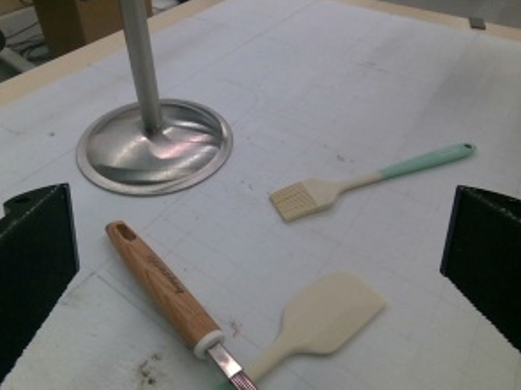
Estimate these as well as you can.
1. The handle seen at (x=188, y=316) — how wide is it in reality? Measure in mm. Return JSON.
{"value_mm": 19}
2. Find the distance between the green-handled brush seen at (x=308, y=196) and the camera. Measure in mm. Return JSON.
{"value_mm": 309}
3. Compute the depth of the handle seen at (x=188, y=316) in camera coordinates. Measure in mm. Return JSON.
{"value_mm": 217}
